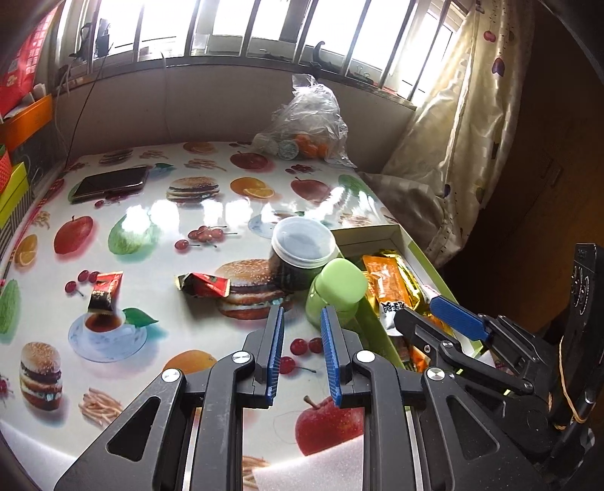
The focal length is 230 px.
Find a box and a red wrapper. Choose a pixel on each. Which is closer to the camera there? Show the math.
Box: pixel (359, 241), depth ≈ 34.9 cm
Red wrapper: pixel (193, 283), depth ≈ 22.5 cm
Comparison: 22.5 < 34.9
Closer: red wrapper
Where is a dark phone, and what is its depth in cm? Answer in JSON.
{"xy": [127, 179], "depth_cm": 32.1}
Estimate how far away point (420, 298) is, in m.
0.257
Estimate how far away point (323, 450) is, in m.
0.158
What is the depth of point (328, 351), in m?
0.090
